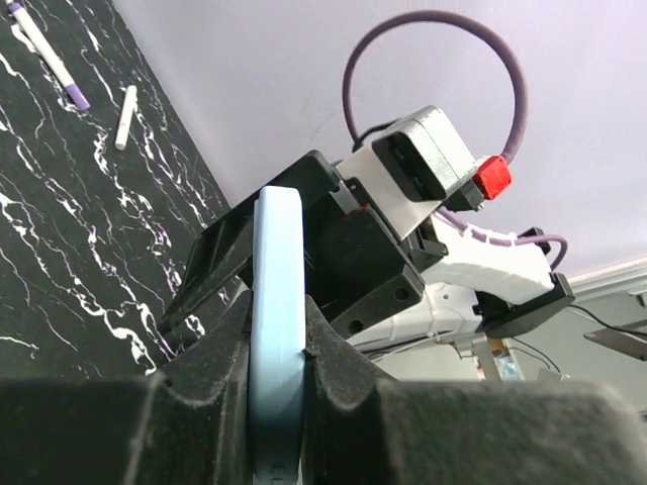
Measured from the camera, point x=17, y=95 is 16.0 in away.
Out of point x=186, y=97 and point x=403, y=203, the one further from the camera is point x=186, y=97.
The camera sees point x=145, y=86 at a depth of 25.1 in.
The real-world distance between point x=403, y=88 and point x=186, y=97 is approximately 14.2 in.
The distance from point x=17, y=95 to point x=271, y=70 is 15.6 in.
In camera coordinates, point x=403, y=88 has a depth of 27.9 in.
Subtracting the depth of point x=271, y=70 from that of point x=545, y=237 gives -7.4 in.
